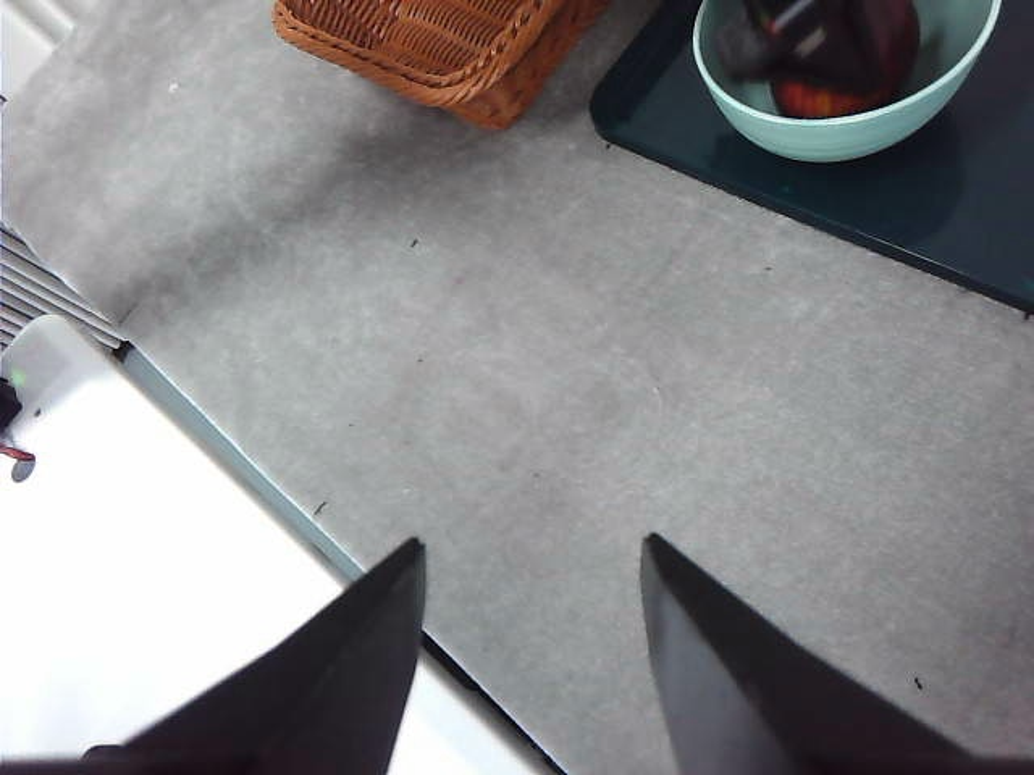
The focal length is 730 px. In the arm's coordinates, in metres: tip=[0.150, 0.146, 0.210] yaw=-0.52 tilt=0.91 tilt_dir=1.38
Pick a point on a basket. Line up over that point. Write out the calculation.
Basket: at (435, 46)
Spot straight below the gripper: (718, 674)
Error right in the image ≈ -0.131 m
Error up in the image ≈ 0.372 m
Image right, in the arm's axes = (cos(yaw), sin(yaw)) = (cos(-0.52), sin(-0.52)) = (0.868, -0.497)
Image up, in the arm's axes = (-sin(yaw), cos(yaw)) = (0.497, 0.868)
Move = error right × image right + error up × image up = -0.131 × (0.868, -0.497) + 0.372 × (0.497, 0.868) = (0.071, 0.388) m
Target = tip + move = (0.150, 0.146) + (0.071, 0.388) = (0.221, 0.534) m
Length of the move = √(0.071² + 0.388²) = 0.394 m
Lined up before the move (within 0.02 m)? 0.394 ≥ 0.02, so no
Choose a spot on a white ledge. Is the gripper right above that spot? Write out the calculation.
White ledge: at (146, 615)
Spot straight below the gripper: (718, 674)
Error right in the image ≈ -0.289 m
Error up in the image ≈ 0.036 m
Image right, in the arm's axes = (cos(yaw), sin(yaw)) = (cos(-0.52), sin(-0.52)) = (0.868, -0.497)
Image up, in the arm's axes = (-sin(yaw), cos(yaw)) = (0.497, 0.868)
Move = error right × image right + error up × image up = -0.289 × (0.868, -0.497) + 0.036 × (0.497, 0.868) = (-0.233, 0.175) m
Target = tip + move = (0.150, 0.146) + (-0.233, 0.175) = (-0.083, 0.321) m
Length of the move = √((-0.233)² + 0.175²) = 0.291 m
Lined up (within 0.02 m)? 0.291 ≥ 0.02, so no
